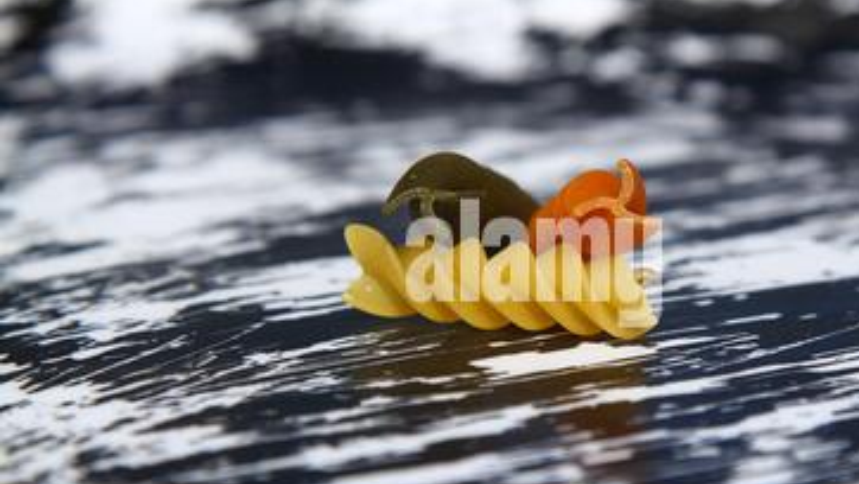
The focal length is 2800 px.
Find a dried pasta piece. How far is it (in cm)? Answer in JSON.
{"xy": [499, 285], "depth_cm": 35.1}
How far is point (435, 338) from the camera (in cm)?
35.4
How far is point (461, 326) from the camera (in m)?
0.36
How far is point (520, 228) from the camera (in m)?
0.36
